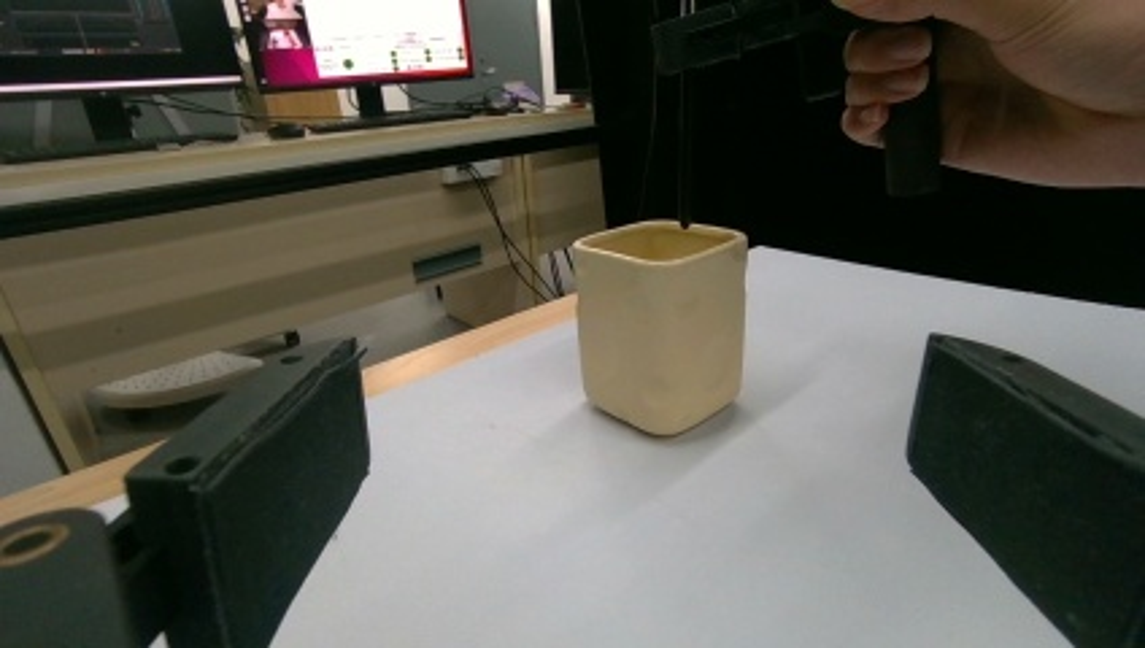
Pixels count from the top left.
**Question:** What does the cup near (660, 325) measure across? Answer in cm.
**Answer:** That'd be about 9.6 cm.

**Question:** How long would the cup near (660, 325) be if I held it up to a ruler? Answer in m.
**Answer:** It measures roughly 0.136 m.

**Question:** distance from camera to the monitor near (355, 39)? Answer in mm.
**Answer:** About 1578 mm.

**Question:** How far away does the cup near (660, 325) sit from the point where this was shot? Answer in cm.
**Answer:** Depth: 30.7 cm.

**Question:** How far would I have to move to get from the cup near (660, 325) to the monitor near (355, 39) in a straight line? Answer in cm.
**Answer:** approx 161.7 cm

